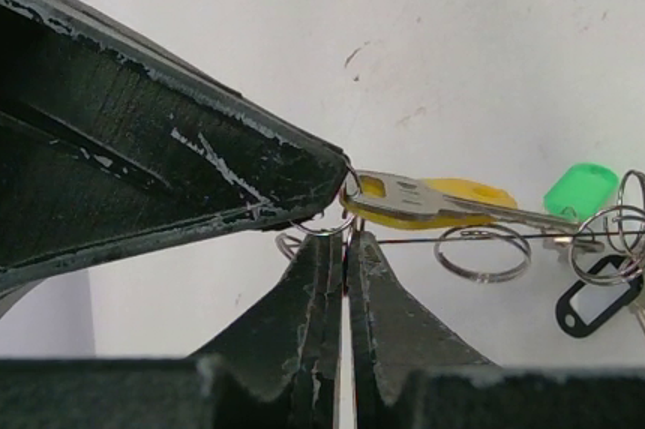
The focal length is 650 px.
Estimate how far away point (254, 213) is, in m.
0.146
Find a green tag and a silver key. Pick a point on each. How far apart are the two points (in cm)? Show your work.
Green tag: at (582, 191), depth ≈ 30.5 cm
Silver key: at (644, 303), depth ≈ 29.4 cm
Offset across the image ≈ 5.6 cm
Depth offset = 30.5 − 29.4 = 1.1 cm
Distance = √(offset across the image² + depth offset²) = √(5.6² + 1.1²) = 5.7 cm
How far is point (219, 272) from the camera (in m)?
0.558
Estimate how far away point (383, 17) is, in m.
0.435
